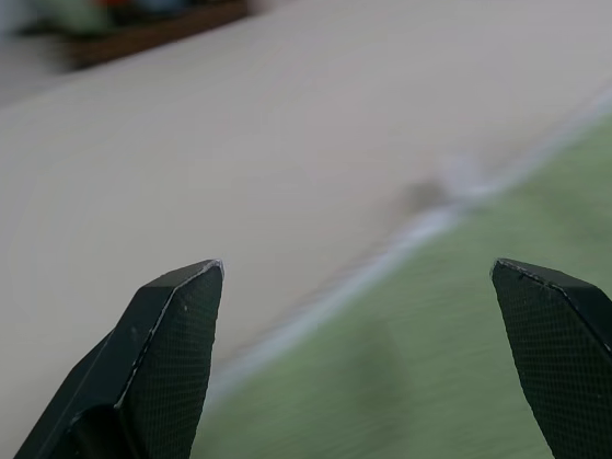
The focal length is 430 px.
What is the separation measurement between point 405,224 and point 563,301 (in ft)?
0.46

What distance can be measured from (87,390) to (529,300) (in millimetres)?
79

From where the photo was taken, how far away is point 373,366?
151mm

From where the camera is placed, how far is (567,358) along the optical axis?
0.07 metres

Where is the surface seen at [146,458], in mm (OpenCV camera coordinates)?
(-23, 33, 61)

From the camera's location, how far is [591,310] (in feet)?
0.22

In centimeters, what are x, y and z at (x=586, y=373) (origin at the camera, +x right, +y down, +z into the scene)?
(4.4, 2.3, 6.6)

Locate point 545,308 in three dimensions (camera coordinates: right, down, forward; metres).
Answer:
(0.044, 0.015, 0.078)

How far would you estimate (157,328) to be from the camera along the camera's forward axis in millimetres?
67

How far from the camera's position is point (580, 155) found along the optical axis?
22.8 cm

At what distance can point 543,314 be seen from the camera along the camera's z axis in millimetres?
79

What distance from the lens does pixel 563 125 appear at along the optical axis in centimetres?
25.2

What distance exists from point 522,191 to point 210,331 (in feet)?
0.59

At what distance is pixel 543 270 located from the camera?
8.6 cm

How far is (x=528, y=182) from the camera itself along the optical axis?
0.22 metres

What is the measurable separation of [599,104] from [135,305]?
29.9 cm

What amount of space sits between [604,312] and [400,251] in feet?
0.42
